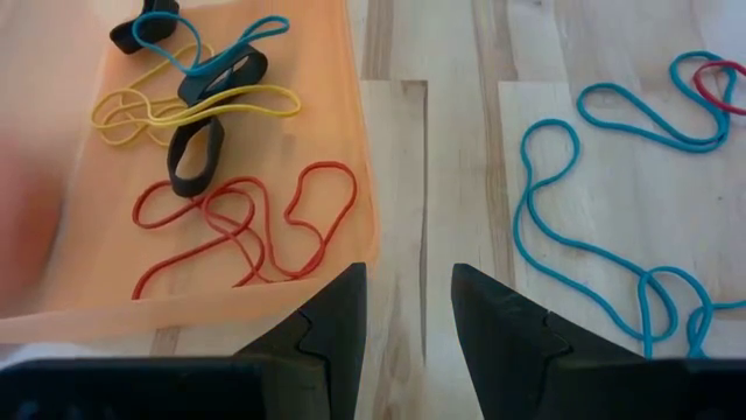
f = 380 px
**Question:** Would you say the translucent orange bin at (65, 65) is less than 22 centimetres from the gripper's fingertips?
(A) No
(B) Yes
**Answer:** A

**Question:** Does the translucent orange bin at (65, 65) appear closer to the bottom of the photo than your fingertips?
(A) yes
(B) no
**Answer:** B

